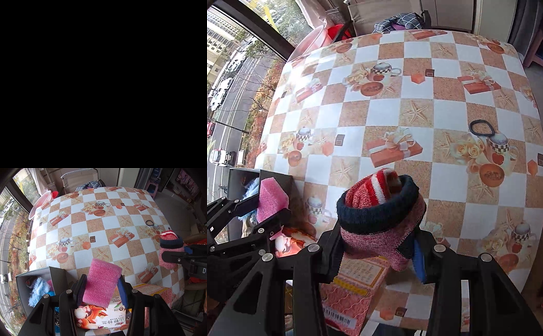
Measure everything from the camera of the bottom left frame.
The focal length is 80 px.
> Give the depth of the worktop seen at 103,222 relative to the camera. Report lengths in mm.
304
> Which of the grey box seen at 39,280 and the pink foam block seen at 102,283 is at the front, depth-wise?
pink foam block
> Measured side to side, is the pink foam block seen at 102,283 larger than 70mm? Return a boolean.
False
